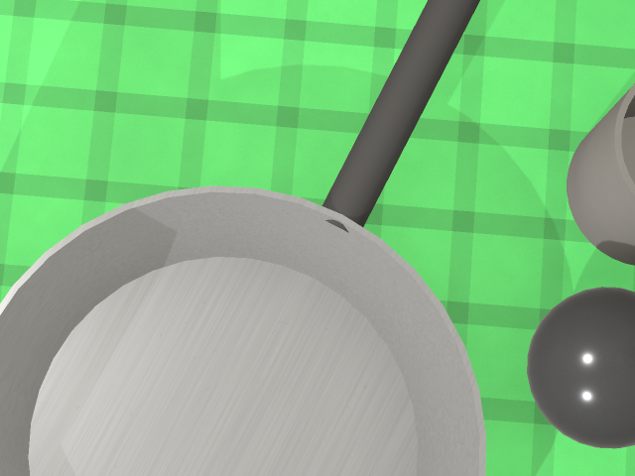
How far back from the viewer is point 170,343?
2.172ft

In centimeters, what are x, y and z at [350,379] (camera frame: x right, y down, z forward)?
(1.6, 6.8, 66.2)

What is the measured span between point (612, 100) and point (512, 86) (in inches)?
2.02

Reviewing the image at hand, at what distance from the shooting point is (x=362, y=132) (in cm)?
63.9

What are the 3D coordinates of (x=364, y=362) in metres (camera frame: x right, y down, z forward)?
(0.023, 0.060, 0.663)

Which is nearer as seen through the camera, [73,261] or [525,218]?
[73,261]

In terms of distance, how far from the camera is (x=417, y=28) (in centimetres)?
63.7

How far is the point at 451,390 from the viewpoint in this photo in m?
0.634

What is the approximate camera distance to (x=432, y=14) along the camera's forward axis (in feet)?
2.077

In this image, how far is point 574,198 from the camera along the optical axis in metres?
0.669

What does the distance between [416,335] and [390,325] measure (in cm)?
1.7

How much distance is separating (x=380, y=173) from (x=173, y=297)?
0.120 m

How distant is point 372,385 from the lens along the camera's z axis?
0.662 metres

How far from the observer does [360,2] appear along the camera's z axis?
0.698m

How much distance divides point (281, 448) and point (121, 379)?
8.4cm

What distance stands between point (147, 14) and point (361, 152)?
0.142 m

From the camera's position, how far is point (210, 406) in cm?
65.8

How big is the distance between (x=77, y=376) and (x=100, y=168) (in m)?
0.104

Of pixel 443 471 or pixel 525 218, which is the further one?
pixel 525 218

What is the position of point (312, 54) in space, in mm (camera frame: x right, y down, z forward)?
(-3, -93, 693)
